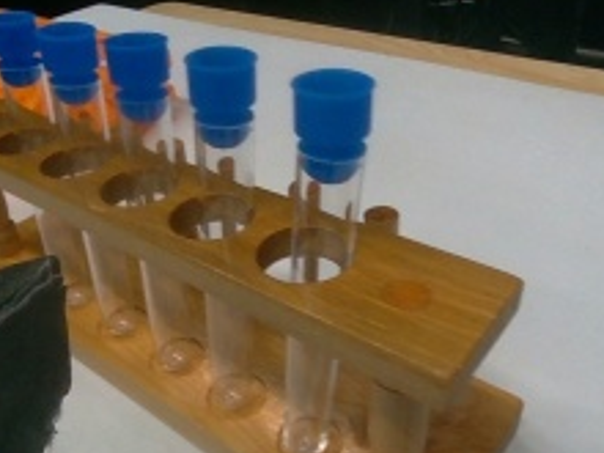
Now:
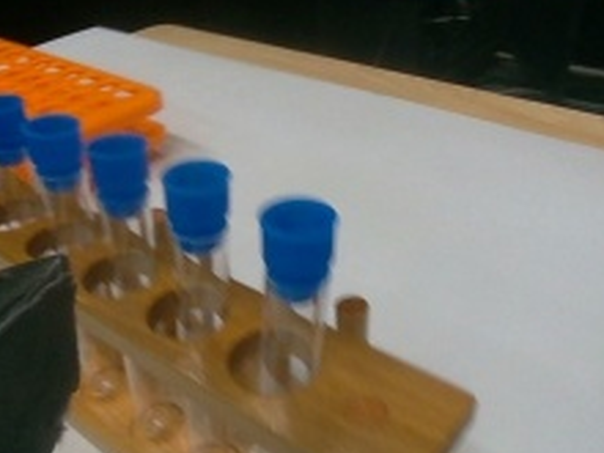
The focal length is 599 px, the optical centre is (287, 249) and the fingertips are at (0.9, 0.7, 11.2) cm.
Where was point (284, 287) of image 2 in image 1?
[319, 158]
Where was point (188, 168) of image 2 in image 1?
[211, 51]
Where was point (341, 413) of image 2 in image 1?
[380, 297]
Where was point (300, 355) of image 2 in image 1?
[331, 255]
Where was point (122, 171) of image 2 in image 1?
[143, 65]
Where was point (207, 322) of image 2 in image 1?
[230, 231]
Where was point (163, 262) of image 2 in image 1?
[183, 175]
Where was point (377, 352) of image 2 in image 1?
[415, 243]
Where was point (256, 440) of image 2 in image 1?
[288, 330]
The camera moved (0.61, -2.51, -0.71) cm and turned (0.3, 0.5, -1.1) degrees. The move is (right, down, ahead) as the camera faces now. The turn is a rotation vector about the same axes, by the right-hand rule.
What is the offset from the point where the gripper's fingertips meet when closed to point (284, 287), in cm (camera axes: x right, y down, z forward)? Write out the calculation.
In image 1: (319, 158)
Lens distortion: small
Without the rotation = (319, 158) rotated by (-0.3, -0.5, 1.1) degrees = (315, 162)
Shift in y = 162 - 287 = -125 px
Pixels from centre = 162 - 249 = -87 px
Depth = (focal length * move down - pixels from centre * move ahead) / shift = (599 * (-2.51) - (-87) * (-0.71)) / (-125) = (-1503.49 - 61.77) / (-125) = -1565.26 / (-125) = 12.5 cm
Right of the camera = (x - centre x) * depth / focal length = (284 - 287) * 12.5 / 599 = -0.1 cm
Down from the camera = (y - centre y) * depth / focal length = (287 - 249) * 12.5 / 599 = 0.8 cm
From the fingertips = (right, down, depth) - fingertips = (-0.1, 0.8, 12.5) - (0.9, 0.7, 11.2) = (-1.0, 0.1, 1.3) cm
Between the fingers? maybe
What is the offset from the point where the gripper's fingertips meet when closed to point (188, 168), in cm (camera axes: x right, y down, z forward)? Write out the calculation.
In image 1: (211, 51)
Lens distortion: small
Without the rotation = (211, 51) rotated by (-0.3, -0.5, 1.1) degrees = (210, 53)
Shift in y = 53 - 168 = -115 px
Pixels from centre = 53 - 249 = -196 px
Depth = (focal length * move down - pixels from centre * move ahead) / shift = (599 * (-2.51) - (-196) * (-0.71)) / (-115) = (-1503.49 - 139.16) / (-115) = -1642.65 / (-115) = 14.3 cm
Right of the camera = (x - centre x) * depth / focal length = (188 - 287) * 14.3 / 599 = -2.4 cm
Down from the camera = (y - centre y) * depth / focal length = (168 - 249) * 14.3 / 599 = -1.9 cm
From the fingertips = (right, down, depth) - fingertips = (-2.4, -1.9, 14.3) - (0.9, 0.7, 11.2) = (-3.3, -2.6, 3.1) cm
Between the fingers? no
